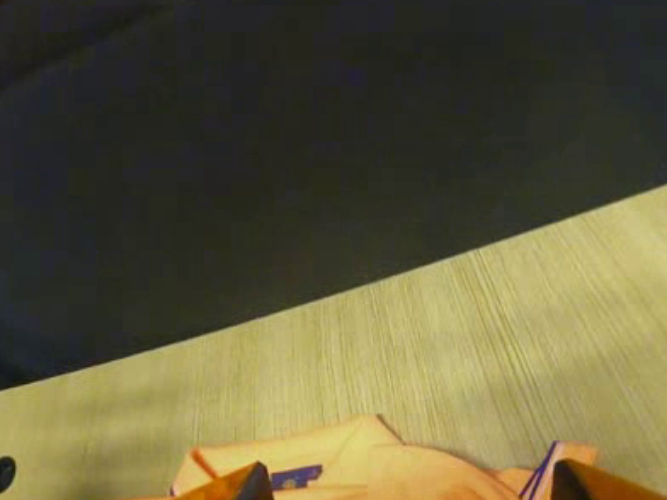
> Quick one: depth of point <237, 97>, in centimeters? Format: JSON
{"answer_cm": 34}
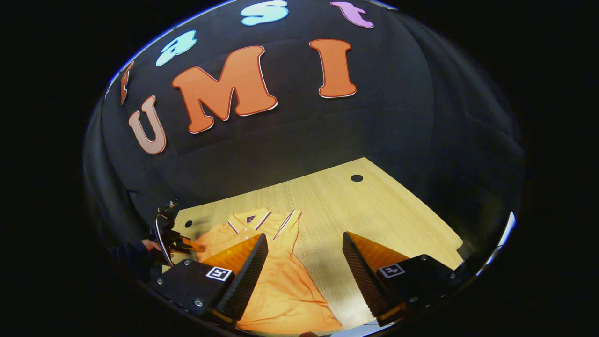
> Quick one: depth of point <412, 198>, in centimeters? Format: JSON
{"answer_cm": 43}
